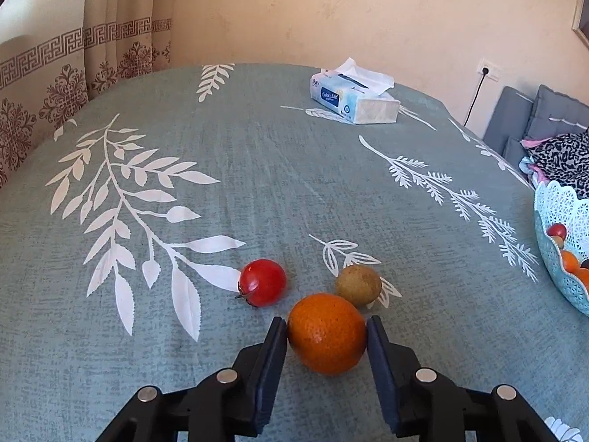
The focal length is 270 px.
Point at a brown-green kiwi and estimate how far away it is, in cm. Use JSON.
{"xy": [358, 284], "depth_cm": 15.8}
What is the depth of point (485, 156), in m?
0.40
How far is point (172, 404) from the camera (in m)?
0.07
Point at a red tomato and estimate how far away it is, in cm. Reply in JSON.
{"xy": [262, 282], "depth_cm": 14.8}
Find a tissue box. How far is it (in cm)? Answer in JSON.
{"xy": [354, 94], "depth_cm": 33.5}
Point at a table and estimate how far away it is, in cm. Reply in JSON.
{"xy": [240, 174], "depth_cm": 24.0}
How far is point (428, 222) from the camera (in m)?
0.24
